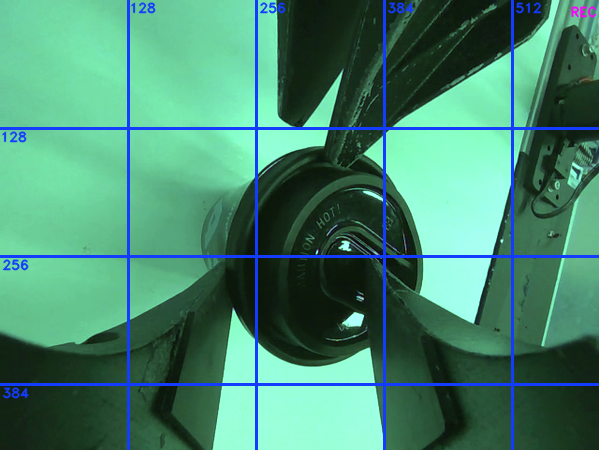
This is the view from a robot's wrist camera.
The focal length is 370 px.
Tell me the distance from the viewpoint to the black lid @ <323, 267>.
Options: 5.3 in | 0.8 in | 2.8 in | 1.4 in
5.3 in
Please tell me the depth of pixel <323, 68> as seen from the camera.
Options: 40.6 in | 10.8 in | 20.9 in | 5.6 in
5.6 in
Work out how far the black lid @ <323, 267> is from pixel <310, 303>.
0.5 in
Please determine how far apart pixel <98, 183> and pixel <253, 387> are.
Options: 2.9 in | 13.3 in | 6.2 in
6.2 in
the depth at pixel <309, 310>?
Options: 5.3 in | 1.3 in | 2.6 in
5.3 in
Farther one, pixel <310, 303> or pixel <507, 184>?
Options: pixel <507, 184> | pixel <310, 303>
pixel <507, 184>
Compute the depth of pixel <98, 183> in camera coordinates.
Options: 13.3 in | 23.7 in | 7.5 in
7.5 in
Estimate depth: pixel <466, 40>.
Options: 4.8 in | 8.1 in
4.8 in
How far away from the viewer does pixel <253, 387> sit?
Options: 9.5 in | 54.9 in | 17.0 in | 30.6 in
9.5 in
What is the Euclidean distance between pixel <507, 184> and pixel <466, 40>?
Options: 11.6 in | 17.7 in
11.6 in
